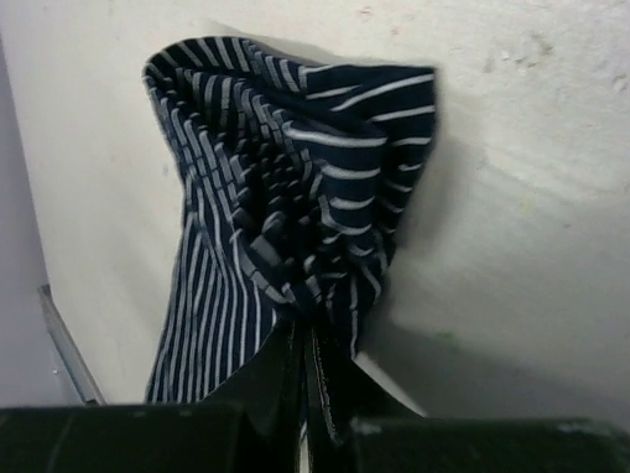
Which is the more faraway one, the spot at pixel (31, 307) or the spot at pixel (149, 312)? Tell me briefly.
the spot at pixel (31, 307)

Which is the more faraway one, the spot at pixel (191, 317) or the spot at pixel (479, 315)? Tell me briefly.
the spot at pixel (191, 317)

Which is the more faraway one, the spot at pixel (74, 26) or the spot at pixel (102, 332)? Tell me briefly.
the spot at pixel (102, 332)

